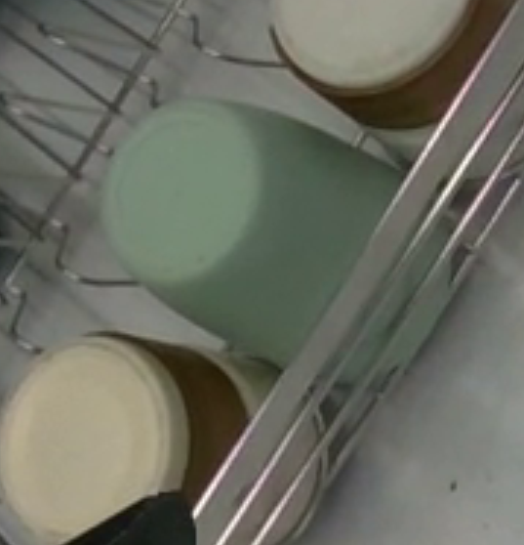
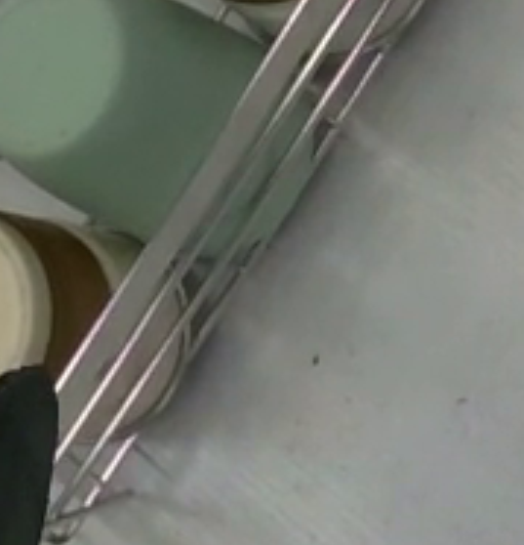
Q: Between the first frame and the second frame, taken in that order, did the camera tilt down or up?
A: down
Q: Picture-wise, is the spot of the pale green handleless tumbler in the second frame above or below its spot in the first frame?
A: above
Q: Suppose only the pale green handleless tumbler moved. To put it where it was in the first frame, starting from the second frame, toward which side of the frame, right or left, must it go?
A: right
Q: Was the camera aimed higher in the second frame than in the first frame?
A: no
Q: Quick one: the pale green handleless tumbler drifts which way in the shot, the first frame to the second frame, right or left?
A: left
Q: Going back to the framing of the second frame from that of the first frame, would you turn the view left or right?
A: right
